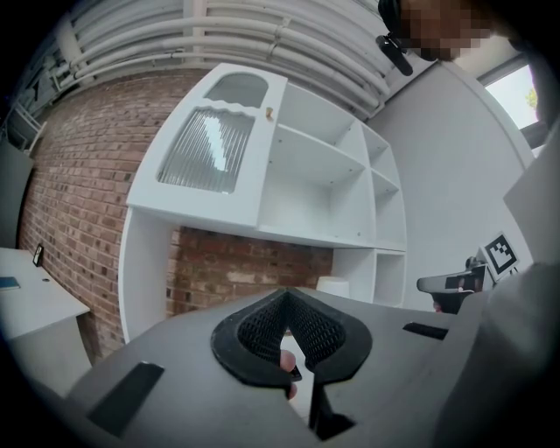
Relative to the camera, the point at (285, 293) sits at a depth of 4.0 inches.
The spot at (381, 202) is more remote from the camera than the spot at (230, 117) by 13.8 inches.
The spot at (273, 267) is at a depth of 22.7 inches.
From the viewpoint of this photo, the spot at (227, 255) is 20.4 inches away.
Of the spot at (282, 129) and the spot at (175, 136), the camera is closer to the spot at (175, 136).
